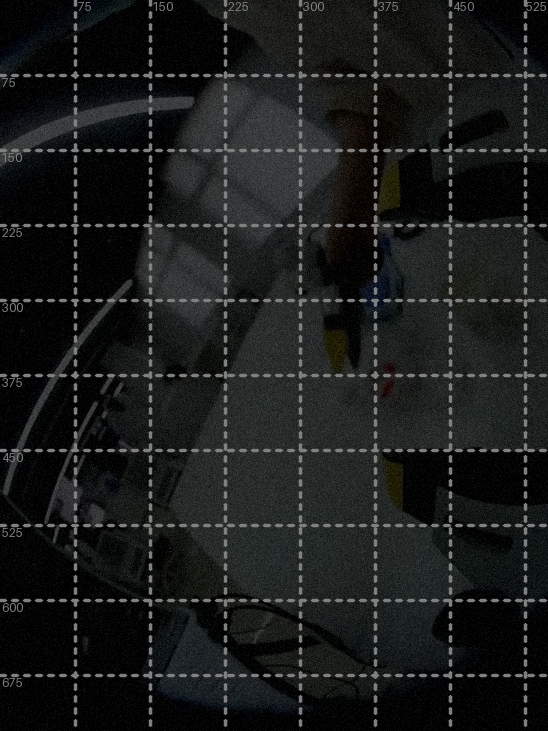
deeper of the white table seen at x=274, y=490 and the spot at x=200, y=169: the spot at x=200, y=169
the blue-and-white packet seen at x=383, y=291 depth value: 0.45 meters
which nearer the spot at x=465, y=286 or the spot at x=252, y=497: the spot at x=465, y=286
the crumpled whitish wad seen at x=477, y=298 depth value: 0.17 meters
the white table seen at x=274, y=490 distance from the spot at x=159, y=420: 2.35 meters
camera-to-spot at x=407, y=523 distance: 0.17 meters
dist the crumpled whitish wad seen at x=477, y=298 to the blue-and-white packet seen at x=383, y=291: 0.28 meters
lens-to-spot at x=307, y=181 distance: 2.19 meters
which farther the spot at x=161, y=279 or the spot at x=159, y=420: the spot at x=161, y=279
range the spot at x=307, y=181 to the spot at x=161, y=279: 3.06 meters
